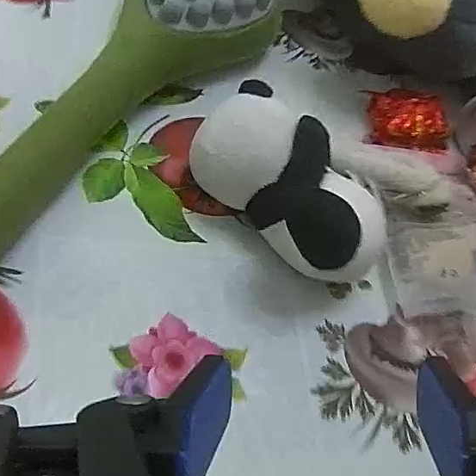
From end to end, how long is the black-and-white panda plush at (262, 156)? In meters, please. 0.106 m
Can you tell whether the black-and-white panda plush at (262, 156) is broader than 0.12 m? nope
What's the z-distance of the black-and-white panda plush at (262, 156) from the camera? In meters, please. 0.300 m
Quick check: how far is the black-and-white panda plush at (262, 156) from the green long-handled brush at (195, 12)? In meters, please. 0.111 m
